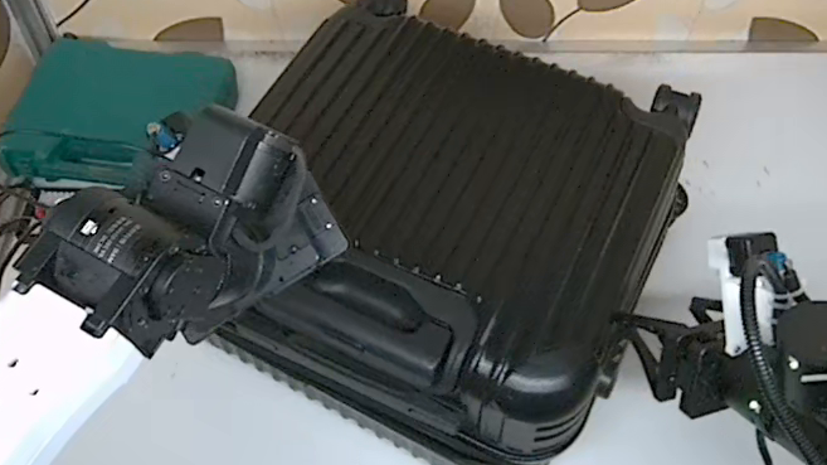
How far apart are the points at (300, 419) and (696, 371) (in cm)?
39.2
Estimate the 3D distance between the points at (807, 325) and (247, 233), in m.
0.38
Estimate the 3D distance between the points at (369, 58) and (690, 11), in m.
0.53
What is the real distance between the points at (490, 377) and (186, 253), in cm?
32.4
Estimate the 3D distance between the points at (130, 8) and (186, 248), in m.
0.83
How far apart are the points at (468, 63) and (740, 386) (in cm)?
46.4
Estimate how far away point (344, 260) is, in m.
0.66
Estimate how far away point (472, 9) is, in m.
1.24
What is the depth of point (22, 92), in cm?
114.4
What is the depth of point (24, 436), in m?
0.43
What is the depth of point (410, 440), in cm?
80.6
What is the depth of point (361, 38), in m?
0.94
